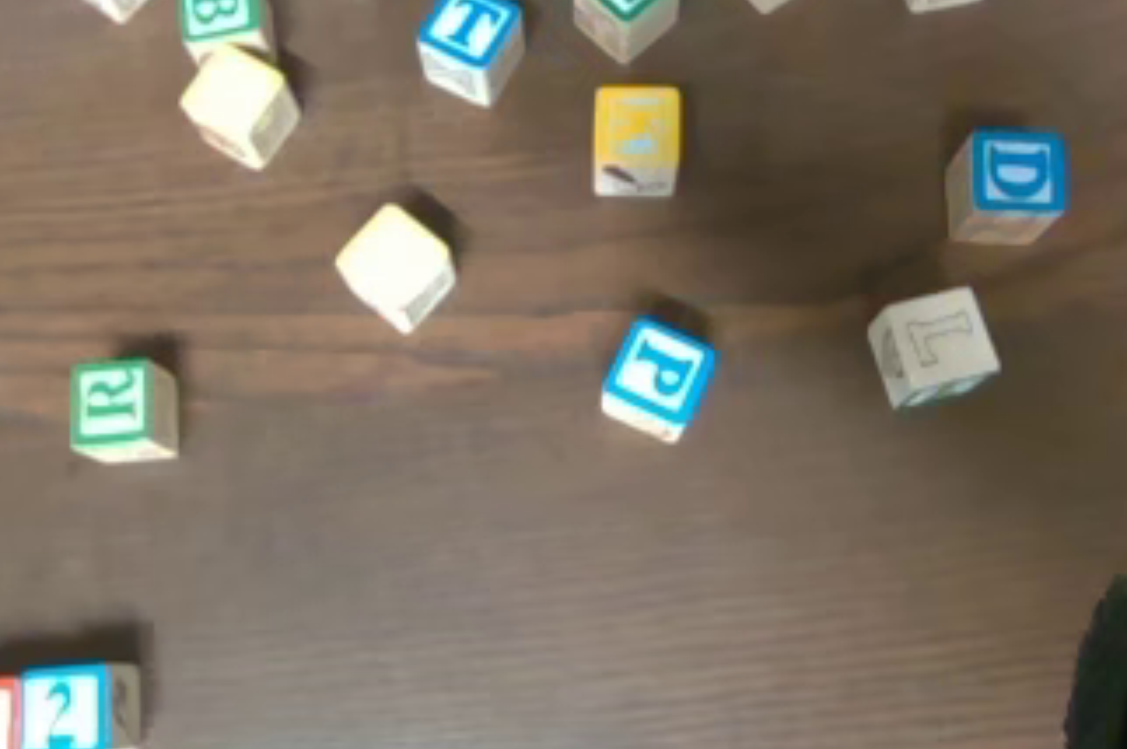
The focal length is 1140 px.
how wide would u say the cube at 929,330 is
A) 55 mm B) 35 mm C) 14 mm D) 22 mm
B

